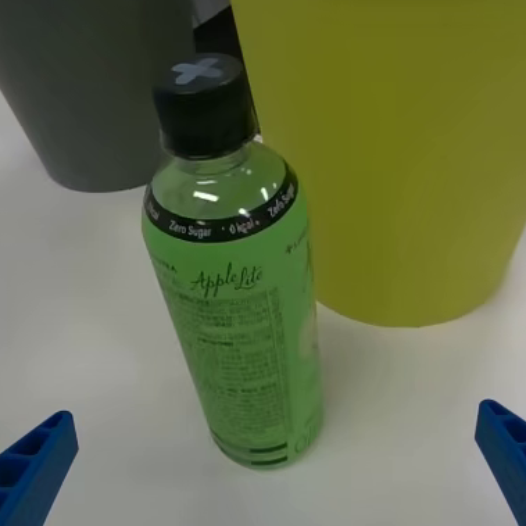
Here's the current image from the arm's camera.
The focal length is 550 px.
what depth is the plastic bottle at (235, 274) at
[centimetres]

18.7cm.

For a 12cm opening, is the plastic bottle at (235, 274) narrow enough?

yep

